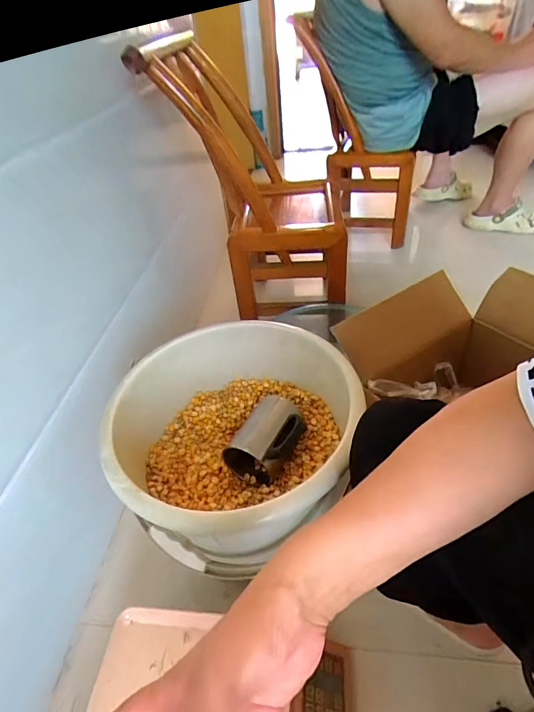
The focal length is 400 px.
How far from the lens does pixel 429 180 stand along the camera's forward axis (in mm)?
1546

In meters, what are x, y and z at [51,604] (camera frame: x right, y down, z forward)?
(-0.368, 0.424, 0.681)

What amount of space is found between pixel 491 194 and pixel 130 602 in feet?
5.107

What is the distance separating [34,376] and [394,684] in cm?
140.4

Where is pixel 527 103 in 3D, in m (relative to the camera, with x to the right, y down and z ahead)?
(0.719, -0.695, 1.101)

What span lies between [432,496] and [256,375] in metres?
0.465

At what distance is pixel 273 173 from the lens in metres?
1.085

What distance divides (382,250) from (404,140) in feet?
1.814

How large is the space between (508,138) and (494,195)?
7.53 inches

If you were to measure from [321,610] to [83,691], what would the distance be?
0.544 metres

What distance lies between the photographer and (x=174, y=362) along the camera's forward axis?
0.641 m

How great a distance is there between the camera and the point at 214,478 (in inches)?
22.71

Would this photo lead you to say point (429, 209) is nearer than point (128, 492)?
No

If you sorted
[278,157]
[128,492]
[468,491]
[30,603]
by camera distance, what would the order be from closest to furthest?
[468,491] < [128,492] < [30,603] < [278,157]

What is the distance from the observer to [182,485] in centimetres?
56.9

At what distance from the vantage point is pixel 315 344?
604 mm

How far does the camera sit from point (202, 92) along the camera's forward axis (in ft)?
3.069

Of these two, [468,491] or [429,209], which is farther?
[429,209]

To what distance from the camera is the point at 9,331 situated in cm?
135.9

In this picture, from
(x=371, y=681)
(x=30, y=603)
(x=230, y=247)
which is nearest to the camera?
(x=371, y=681)

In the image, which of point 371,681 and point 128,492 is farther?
point 371,681

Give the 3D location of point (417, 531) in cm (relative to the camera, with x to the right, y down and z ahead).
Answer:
(9.9, 11.5, 26.2)

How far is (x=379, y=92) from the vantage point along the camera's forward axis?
1141mm
